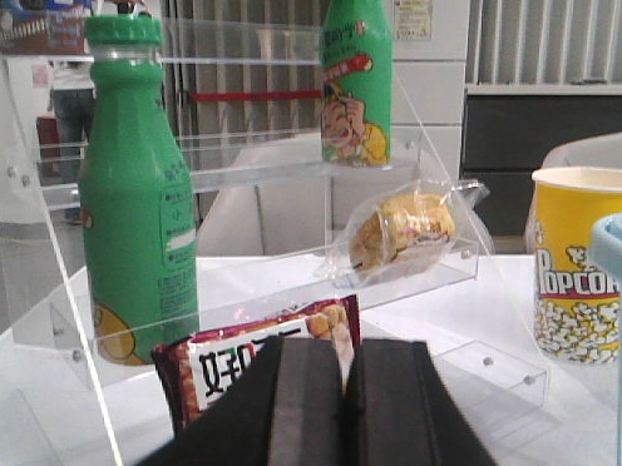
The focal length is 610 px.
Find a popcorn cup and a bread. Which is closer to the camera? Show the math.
Popcorn cup: pixel (576, 295), depth ≈ 58.7 cm
Bread: pixel (411, 223), depth ≈ 48.2 cm
Depths: 48.2 < 58.7
Closer to the camera: bread
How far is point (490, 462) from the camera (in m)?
0.08
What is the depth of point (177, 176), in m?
0.36
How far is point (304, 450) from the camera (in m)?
0.08
